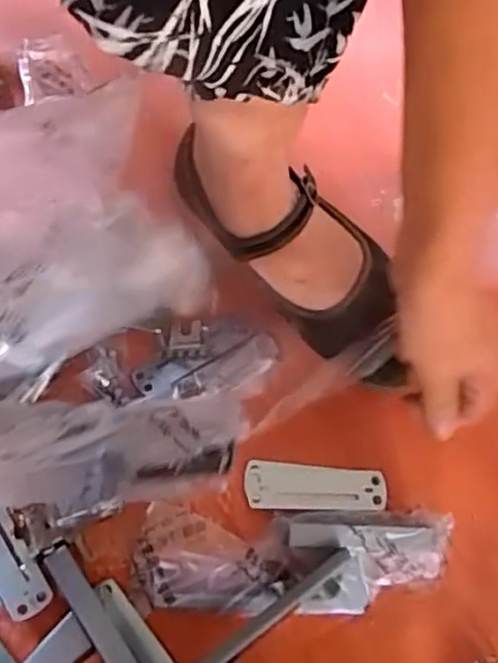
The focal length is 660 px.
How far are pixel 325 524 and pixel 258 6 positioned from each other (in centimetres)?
30.5

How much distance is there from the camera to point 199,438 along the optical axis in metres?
0.319

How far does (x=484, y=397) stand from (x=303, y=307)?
136 mm

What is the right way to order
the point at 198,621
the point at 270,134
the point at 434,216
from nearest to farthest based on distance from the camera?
the point at 434,216, the point at 270,134, the point at 198,621

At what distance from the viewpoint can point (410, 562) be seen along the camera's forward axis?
1.391 ft

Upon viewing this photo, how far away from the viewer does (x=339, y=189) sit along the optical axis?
1.885ft

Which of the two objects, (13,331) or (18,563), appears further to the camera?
(18,563)

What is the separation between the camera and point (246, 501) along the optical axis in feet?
1.491

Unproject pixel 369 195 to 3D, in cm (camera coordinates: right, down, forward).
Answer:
(10.4, -11.7, 56.9)

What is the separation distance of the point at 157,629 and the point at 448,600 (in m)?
0.192

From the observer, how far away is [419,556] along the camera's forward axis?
0.425 m

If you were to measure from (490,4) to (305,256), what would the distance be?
0.671 feet

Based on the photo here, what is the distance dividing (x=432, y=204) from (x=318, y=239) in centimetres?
13.4

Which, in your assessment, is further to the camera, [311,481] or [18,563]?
[311,481]

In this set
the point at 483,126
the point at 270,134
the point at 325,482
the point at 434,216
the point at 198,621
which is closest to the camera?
the point at 483,126

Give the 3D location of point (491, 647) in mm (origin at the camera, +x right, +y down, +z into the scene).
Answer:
(154, 202, 434)

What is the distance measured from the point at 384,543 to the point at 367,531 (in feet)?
0.043

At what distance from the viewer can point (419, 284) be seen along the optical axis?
0.361 metres

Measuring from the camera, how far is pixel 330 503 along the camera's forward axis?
18.32 inches

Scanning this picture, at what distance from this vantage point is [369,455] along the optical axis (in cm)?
48.2

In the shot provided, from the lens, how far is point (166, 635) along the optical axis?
1.368 feet

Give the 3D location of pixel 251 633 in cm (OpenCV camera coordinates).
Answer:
(0.1, 17.1, 37.9)
